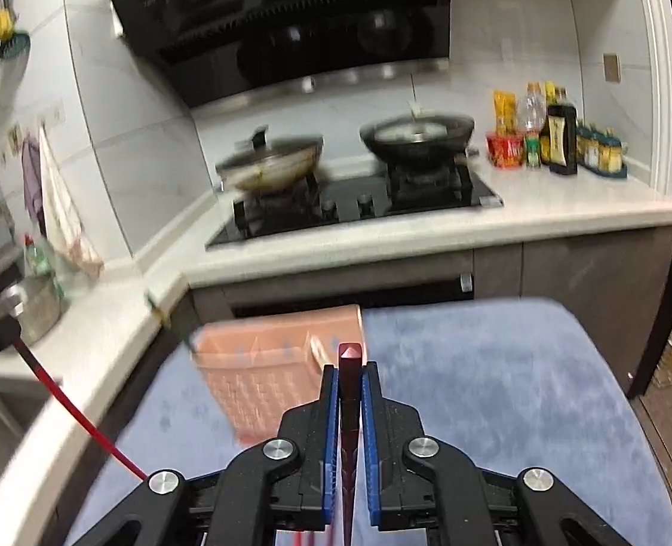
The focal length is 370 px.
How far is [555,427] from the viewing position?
0.335 metres

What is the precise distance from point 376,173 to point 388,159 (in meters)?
0.275

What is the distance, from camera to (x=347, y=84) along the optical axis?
3.731 ft

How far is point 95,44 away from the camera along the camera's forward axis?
2.208 feet

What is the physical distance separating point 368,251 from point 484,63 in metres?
0.848

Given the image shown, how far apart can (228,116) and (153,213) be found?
0.487m

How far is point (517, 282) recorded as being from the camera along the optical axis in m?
0.805

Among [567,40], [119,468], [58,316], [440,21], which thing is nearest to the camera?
[119,468]

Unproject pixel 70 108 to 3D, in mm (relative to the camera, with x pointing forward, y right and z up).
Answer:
(660, -648, 403)

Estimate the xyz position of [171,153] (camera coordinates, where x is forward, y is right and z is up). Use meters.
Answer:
(1.073, -0.535, 0.387)

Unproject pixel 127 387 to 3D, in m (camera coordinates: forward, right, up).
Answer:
(0.583, -0.388, -0.207)

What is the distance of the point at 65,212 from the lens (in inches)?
29.34

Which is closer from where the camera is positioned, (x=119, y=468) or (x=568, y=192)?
(x=119, y=468)

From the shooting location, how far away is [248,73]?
3.397ft

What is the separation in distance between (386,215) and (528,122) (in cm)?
68.5

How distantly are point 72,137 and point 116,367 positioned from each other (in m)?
0.577

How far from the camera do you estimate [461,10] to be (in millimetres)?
965

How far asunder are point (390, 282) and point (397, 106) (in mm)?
684

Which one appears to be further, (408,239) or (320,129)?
(320,129)

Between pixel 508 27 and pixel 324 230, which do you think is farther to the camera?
pixel 508 27

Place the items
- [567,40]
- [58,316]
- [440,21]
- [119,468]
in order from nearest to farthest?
[119,468] → [58,316] → [440,21] → [567,40]

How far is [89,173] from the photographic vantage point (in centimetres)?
74.3

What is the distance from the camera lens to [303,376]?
0.355 meters
